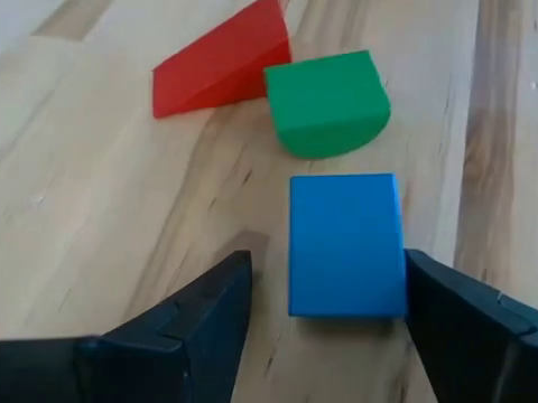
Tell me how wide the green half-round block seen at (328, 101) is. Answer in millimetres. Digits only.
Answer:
38
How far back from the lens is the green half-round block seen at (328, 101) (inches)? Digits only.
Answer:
4.8
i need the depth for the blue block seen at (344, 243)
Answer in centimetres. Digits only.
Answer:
9.8
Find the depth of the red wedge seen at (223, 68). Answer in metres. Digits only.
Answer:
0.141
